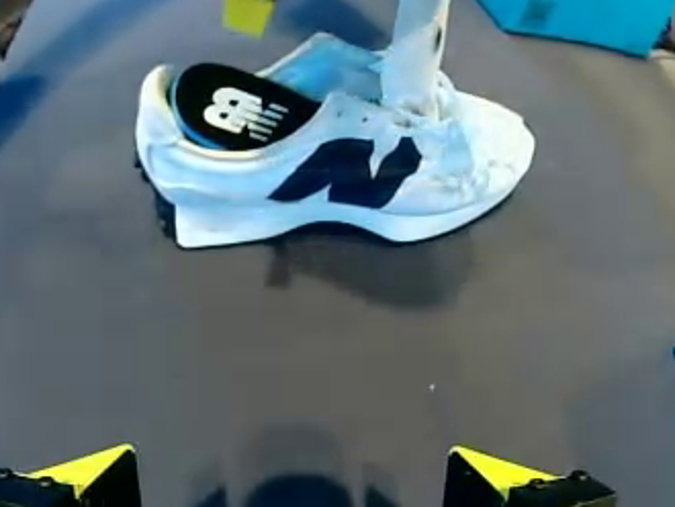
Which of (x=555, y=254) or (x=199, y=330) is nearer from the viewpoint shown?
(x=199, y=330)

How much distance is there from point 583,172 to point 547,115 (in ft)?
0.245

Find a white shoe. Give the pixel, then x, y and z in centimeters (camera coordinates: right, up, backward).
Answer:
(428, 187), at (6.1, 4.5, -28.4)

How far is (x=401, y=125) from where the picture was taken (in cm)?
25.1

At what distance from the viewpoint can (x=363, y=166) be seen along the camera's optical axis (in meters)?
0.264

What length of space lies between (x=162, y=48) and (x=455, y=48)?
322mm

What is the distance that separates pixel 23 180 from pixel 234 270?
0.234m

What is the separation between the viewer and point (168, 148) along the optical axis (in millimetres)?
227

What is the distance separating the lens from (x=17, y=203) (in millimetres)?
308

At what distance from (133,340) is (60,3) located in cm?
56.8

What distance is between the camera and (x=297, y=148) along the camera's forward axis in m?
0.235

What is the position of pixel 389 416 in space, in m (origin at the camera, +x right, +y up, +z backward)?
(0.035, -0.102, -0.258)

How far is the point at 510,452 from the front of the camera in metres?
0.251

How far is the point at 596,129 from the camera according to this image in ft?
1.326

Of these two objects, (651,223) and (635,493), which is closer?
(635,493)

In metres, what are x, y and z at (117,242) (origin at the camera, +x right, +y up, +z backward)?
(-0.166, 0.011, -0.297)

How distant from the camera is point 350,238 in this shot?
0.313 metres

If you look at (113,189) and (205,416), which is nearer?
(205,416)

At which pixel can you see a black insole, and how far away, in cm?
(228, 107), 24.1 cm
